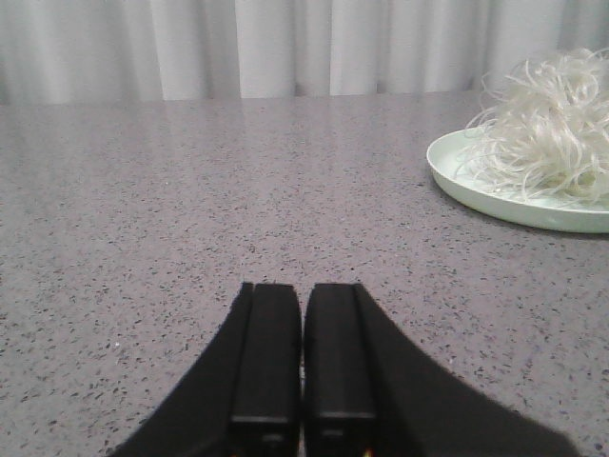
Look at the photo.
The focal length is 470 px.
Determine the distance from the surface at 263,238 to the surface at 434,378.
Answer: 9.3in.
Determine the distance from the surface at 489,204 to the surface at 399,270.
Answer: 3.6in.
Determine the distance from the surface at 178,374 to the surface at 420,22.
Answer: 23.5in.
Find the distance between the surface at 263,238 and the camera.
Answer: 12.1in.
